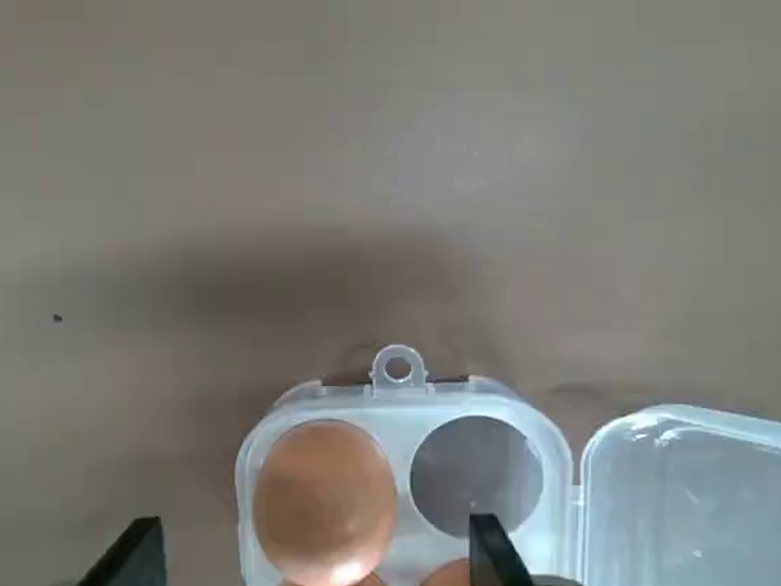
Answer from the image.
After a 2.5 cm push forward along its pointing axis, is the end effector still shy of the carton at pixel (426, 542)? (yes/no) no
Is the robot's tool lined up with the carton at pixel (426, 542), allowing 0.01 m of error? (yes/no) no
